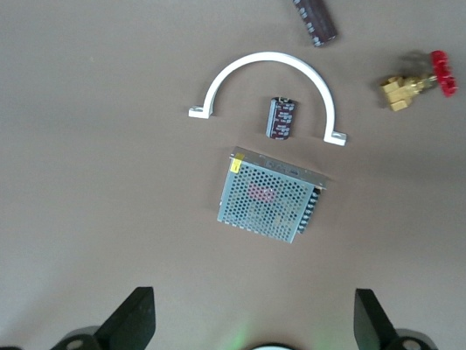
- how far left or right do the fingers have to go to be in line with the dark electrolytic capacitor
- Right: 5.0 cm
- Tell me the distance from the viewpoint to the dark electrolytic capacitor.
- 35.7 cm
